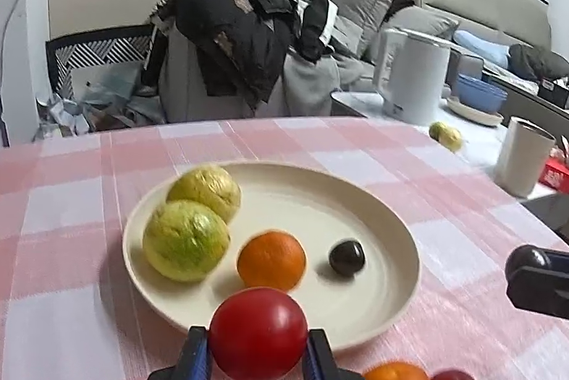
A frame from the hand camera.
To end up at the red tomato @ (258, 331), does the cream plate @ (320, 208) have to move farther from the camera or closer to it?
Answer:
Closer.
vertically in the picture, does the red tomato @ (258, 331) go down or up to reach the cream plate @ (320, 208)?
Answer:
Up.
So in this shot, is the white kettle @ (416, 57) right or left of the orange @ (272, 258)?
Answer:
Right.
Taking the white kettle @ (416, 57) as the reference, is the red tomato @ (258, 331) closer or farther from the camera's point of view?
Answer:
Closer.
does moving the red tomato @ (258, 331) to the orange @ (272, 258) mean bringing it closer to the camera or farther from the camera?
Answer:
Farther.
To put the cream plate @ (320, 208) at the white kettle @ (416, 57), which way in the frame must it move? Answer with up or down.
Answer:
Up.
